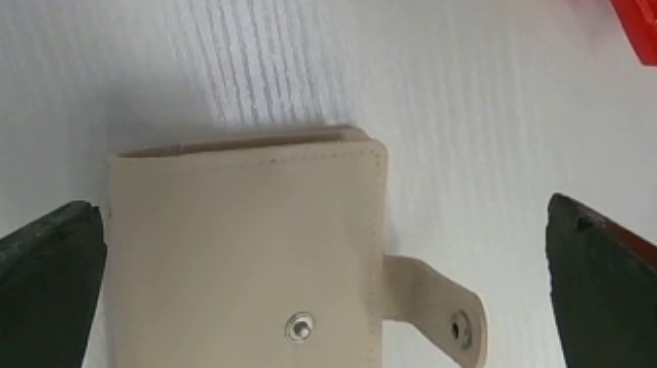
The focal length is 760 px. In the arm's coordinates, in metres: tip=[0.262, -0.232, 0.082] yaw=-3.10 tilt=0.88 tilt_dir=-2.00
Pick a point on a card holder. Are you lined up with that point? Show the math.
Card holder: at (252, 287)
Spot straight below the gripper: (225, 177)
Gap right in the picture ≈ 0.008 m
Gap up in the picture ≈ -0.030 m
Picture right, in the arm's axes = (cos(yaw), sin(yaw)) = (cos(-3.10), sin(-3.10)) = (-0.999, -0.042)
Picture up, in the arm's axes = (-sin(yaw), cos(yaw)) = (0.042, -0.999)
Move = gap right × picture right + gap up × picture up = 0.008 × (-0.999, -0.042) + (-0.030) × (0.042, -0.999) = (-0.009, 0.030) m
Target = tip + move = (0.262, -0.232) + (-0.009, 0.030) = (0.253, -0.202) m
Distance to move = √((-0.009)² + 0.030²) = 0.031 m
Lined up (within 0.02 m)? 0.031 ≥ 0.02, so no
